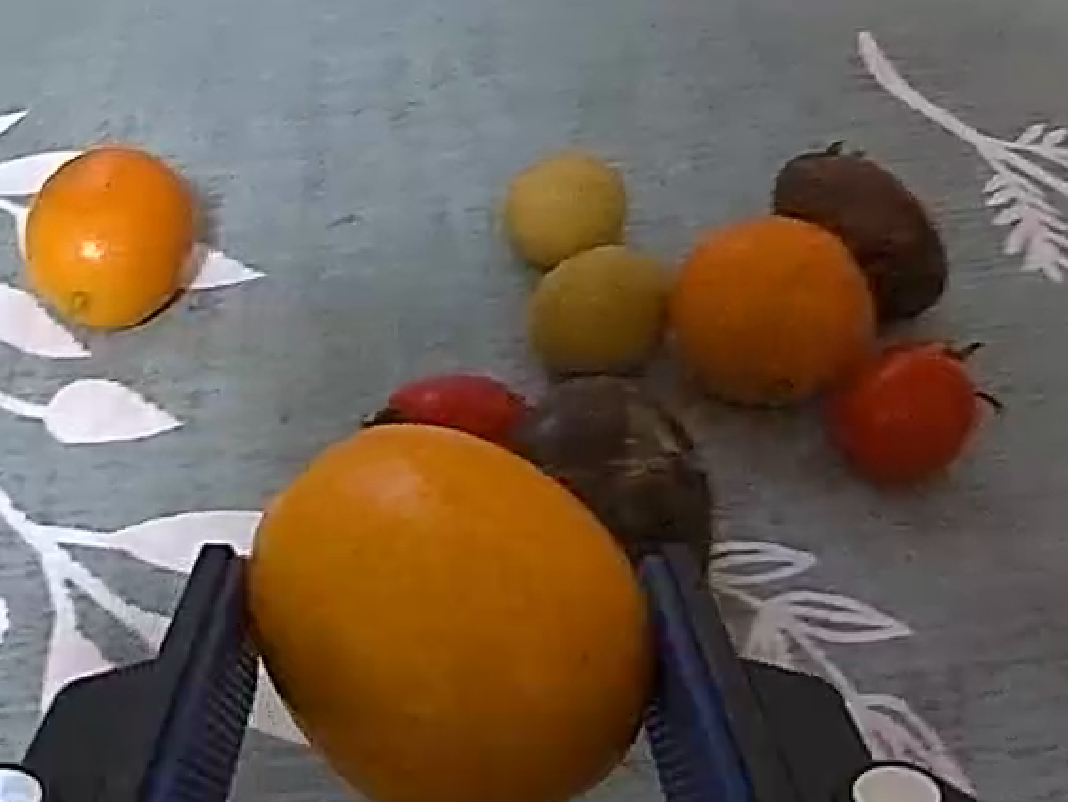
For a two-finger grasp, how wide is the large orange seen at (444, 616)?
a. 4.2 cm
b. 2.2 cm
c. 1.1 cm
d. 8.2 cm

a

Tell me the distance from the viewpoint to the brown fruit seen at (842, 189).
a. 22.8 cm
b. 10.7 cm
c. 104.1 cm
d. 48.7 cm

a

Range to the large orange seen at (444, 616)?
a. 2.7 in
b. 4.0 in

b

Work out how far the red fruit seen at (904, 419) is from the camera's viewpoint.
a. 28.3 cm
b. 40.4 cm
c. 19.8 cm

c

